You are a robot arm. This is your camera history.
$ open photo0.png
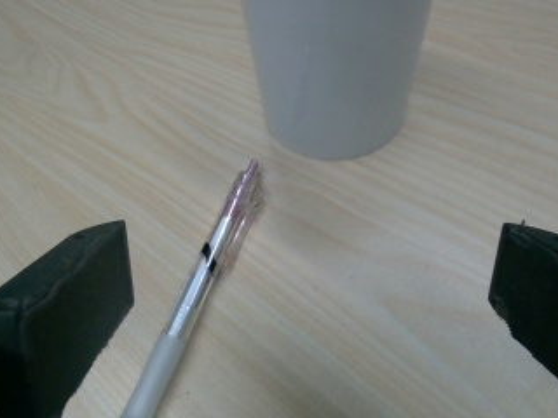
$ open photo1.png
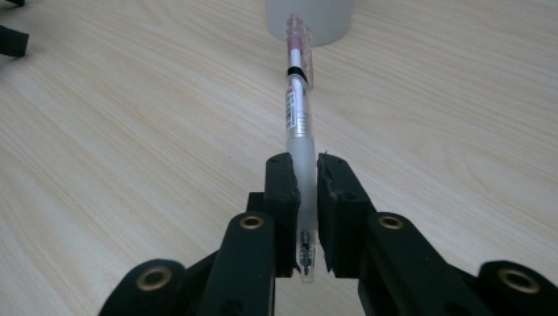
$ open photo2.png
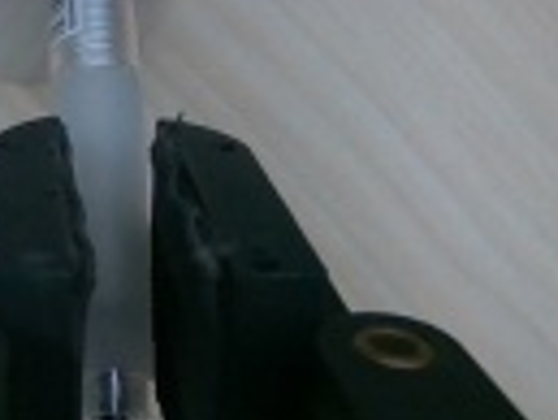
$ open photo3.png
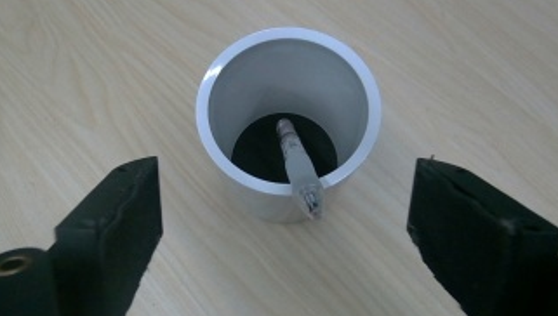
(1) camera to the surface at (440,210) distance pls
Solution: 3.5 inches
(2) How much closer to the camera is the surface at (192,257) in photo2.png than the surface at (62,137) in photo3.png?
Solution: 7.4 inches
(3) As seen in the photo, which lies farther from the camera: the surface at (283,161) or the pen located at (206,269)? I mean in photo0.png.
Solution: The surface at (283,161)
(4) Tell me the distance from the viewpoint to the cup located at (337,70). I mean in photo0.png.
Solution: 6.2 inches
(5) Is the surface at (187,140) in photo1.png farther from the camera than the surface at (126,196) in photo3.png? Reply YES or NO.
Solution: YES
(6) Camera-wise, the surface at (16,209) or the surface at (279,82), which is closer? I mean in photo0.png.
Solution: The surface at (279,82)
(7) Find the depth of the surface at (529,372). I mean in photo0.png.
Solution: 5.4 inches
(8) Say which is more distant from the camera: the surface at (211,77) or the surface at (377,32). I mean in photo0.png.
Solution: The surface at (211,77)
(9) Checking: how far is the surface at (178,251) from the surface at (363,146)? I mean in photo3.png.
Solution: 5.8 inches
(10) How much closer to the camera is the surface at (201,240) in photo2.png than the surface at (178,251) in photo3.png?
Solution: 6.4 inches
